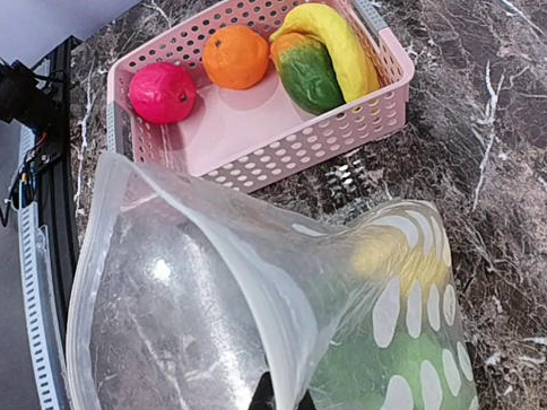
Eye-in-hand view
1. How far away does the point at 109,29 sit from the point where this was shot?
About 61 cm.
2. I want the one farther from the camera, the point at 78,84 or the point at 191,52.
The point at 78,84.
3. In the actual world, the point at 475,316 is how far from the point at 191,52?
About 42 cm.
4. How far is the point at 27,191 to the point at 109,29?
About 32 cm.
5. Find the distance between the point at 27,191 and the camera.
About 53 cm.
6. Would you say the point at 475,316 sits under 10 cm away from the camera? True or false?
False.
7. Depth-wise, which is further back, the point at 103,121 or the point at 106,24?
The point at 106,24.
